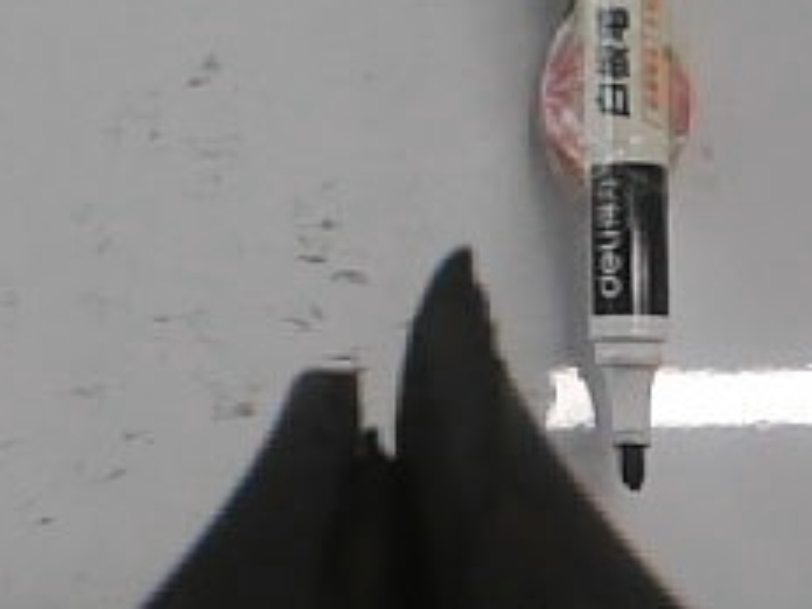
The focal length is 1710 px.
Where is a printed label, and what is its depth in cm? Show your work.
Pixel: (617, 124)
Edges: (583, 65), (667, 62)
Apparent span = √((667 - 583)² + (65 - 62)²) = 84 px
Physical span ≈ 1.5 cm
Depth = focal length · physical span / apparent span = 1710 · 1.5 / 84 = 30.5 cm
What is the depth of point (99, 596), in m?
0.317
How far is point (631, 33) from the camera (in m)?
0.314
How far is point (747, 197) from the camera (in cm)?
33.3
